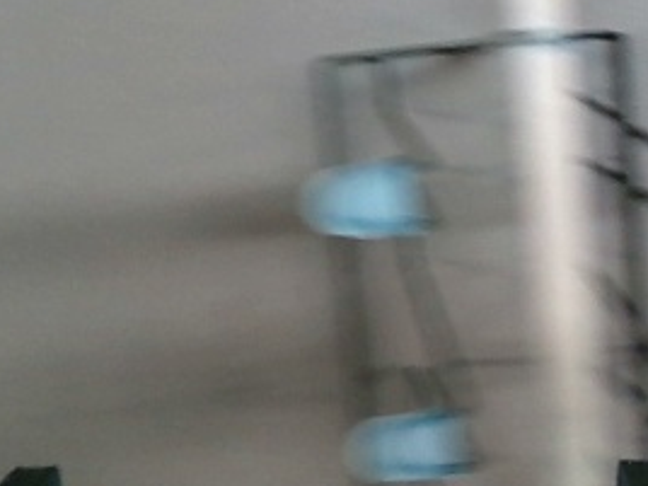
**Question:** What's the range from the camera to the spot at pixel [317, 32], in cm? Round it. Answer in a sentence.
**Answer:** The spot at pixel [317, 32] sits 40 cm from the camera.

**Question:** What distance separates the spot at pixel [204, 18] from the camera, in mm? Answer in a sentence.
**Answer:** The estimated depth of the spot at pixel [204, 18] from the camera is 406 mm.

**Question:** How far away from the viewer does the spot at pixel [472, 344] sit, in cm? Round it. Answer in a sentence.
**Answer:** From where the picture was taken, the spot at pixel [472, 344] is about 43 cm away.

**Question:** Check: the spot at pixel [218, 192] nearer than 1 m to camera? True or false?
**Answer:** True

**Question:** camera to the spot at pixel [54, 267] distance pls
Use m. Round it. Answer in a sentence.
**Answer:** The depth of the spot at pixel [54, 267] is 0.43 m.

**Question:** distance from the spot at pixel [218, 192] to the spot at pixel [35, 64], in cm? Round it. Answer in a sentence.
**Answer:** Between the spot at pixel [218, 192] and the spot at pixel [35, 64], the distance is 10 cm.

